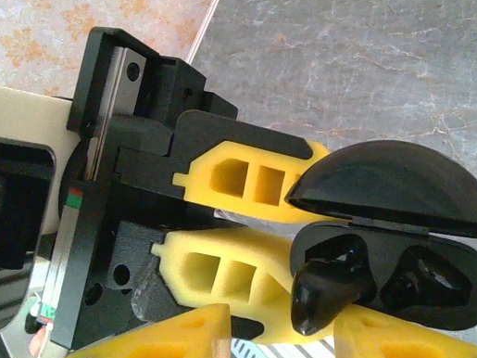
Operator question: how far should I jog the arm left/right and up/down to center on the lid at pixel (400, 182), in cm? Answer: right by 2.4 centimeters and up by 4.1 centimeters
